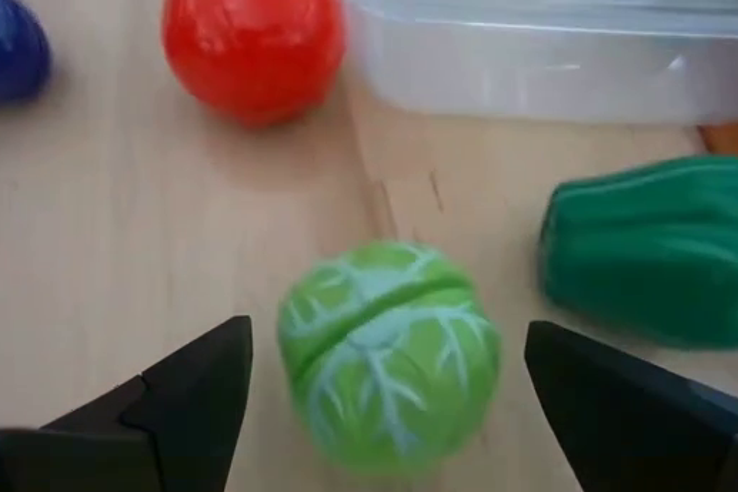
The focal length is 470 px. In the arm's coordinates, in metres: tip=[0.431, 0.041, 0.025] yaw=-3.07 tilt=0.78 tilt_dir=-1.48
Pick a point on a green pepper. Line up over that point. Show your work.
Green pepper: at (671, 258)
Going straight down, the gripper lands at: (388, 340)
Offset right in the picture ≈ 0.064 m
Offset up in the picture ≈ 0.016 m
Picture right, in the arm's axes = (cos(yaw), sin(yaw)) = (cos(-3.07), sin(-3.07)) = (-0.997, -0.072)
Picture up, in the arm's axes = (-sin(yaw), cos(yaw)) = (0.072, -0.997)
Move = offset right · picture right + offset up · picture up = 0.064 · (-0.997, -0.072) + 0.016 · (0.072, -0.997) = (-0.063, -0.021) m
Target = tip + move = (0.431, 0.041) + (-0.063, -0.021) = (0.368, 0.020) m
Length of the move = √((-0.063)² + (-0.021)²) = 0.066 m
Lined up before moving (within 0.02 m)? 0.066 ≥ 0.02, so no
